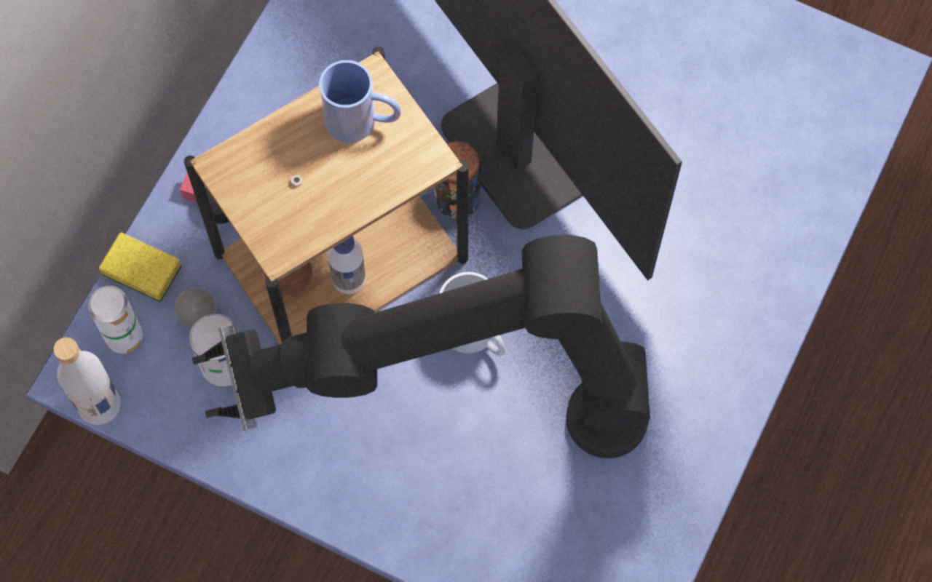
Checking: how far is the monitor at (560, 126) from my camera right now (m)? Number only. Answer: 2.5
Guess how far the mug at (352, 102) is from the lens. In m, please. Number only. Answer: 2.4
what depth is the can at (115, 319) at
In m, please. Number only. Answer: 2.5
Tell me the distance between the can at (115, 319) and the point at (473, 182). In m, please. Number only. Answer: 0.5
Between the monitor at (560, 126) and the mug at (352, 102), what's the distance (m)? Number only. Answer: 0.3
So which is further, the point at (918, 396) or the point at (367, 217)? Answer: point at (918, 396)
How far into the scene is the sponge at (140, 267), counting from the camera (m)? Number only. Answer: 2.6
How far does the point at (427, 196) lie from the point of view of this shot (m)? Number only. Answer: 2.7
